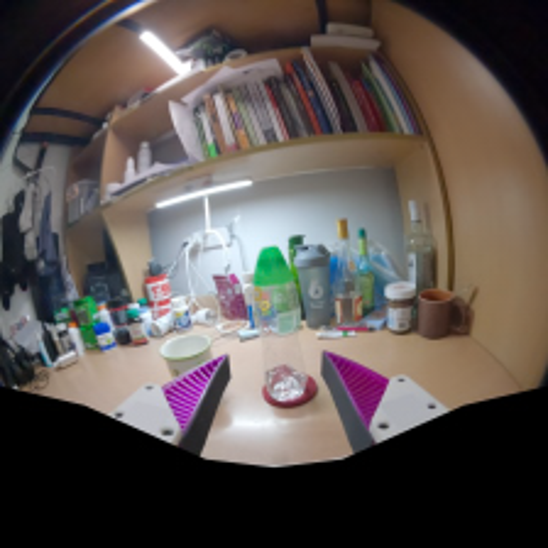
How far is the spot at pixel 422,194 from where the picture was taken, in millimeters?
approximately 460 millimeters
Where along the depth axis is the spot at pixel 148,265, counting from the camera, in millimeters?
approximately 748 millimeters
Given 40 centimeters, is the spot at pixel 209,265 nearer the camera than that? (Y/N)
N
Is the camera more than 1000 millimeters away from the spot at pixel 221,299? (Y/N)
N
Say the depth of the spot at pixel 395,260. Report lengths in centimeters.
approximately 53.3 centimeters
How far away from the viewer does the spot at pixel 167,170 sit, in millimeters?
approximately 400 millimeters
